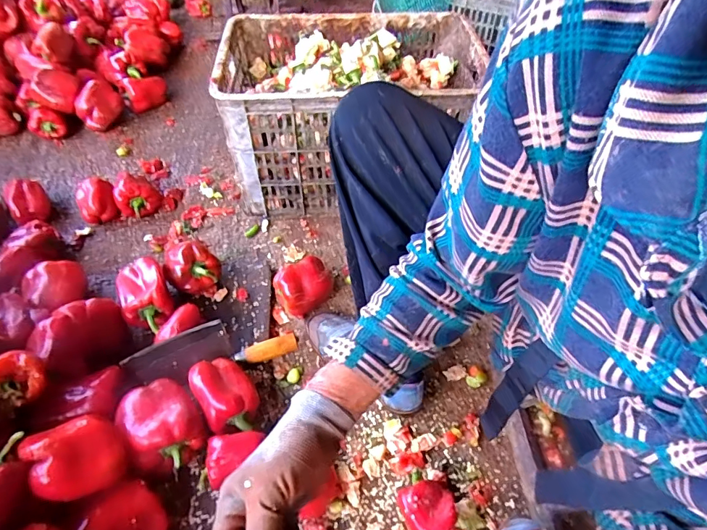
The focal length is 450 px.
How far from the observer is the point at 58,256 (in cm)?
94.2

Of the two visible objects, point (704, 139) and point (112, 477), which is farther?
point (112, 477)

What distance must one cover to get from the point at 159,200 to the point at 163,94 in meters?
0.475

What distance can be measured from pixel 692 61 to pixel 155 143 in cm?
125.5

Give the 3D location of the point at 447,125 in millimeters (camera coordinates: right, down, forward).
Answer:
(109, -161, 512)

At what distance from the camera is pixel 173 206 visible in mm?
1023

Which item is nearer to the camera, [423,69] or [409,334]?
[409,334]

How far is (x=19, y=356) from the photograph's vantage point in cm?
58.6

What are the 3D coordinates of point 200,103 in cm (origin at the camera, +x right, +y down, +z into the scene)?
(-45.0, -47.7, 132.9)

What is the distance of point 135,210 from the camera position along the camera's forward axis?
0.982 meters

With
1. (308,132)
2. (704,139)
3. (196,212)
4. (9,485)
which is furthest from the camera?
(196,212)

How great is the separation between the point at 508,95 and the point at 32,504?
671 mm

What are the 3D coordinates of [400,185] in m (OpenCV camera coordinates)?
(0.054, -0.091, 0.508)

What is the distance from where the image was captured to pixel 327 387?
0.389 metres

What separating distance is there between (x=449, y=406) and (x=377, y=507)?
18.7cm

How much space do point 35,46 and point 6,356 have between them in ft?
3.529

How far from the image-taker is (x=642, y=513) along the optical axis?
1.156 ft

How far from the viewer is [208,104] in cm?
131.5

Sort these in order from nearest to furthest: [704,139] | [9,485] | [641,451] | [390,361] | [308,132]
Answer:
1. [704,139]
2. [641,451]
3. [390,361]
4. [9,485]
5. [308,132]

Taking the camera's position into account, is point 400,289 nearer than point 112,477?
Yes

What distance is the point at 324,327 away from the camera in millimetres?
764

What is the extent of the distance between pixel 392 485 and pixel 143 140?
1.054 meters

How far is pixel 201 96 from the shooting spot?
135.0 centimetres
